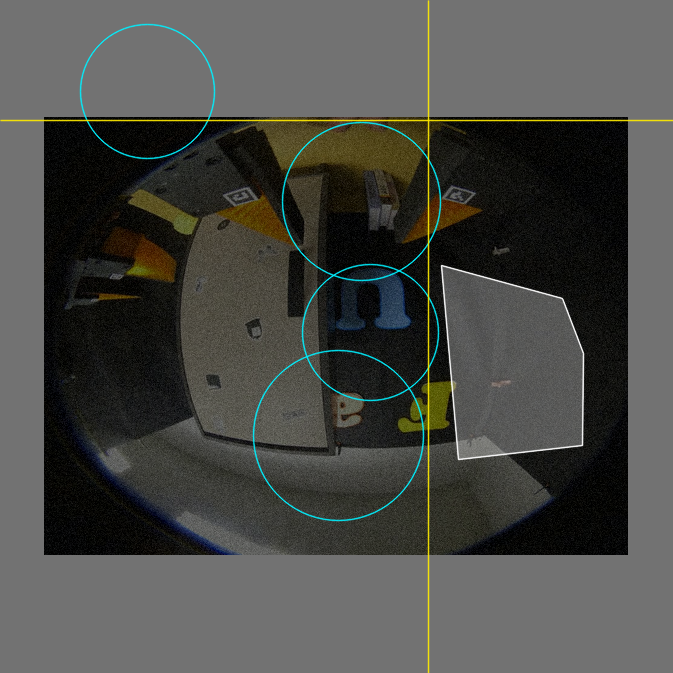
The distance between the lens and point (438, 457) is 81.0 centimeters.
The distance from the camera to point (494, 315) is 65.9 centimeters.
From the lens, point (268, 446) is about 39.3 centimeters away.
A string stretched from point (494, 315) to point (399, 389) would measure 59.5 centimeters.
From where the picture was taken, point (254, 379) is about 37.0 centimeters away.
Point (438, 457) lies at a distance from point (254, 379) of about 112.6 centimeters.
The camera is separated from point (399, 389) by 81.4 centimeters.
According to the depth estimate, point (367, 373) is 83.2 centimeters from the camera.
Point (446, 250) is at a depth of 73.2 centimeters.
